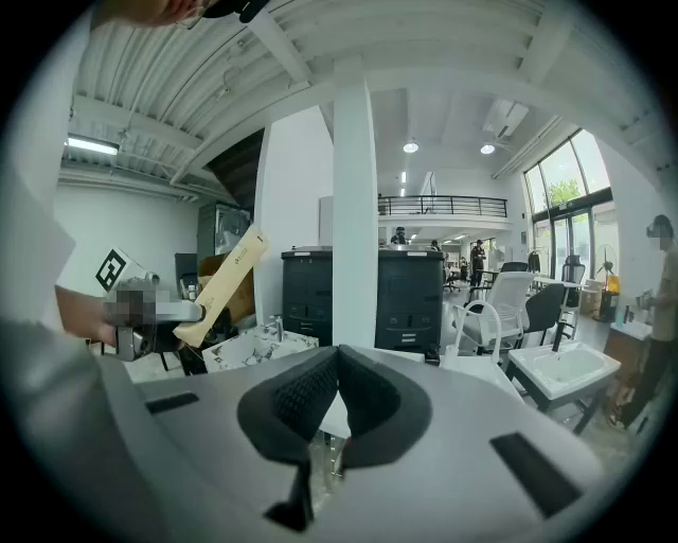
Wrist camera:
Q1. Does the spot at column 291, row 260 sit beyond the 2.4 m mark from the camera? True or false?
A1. false

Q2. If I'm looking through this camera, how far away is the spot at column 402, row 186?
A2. Around 5.43 m.

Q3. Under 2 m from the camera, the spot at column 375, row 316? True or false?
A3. true

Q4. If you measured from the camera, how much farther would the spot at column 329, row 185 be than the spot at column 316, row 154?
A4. Something like 0.59 m.

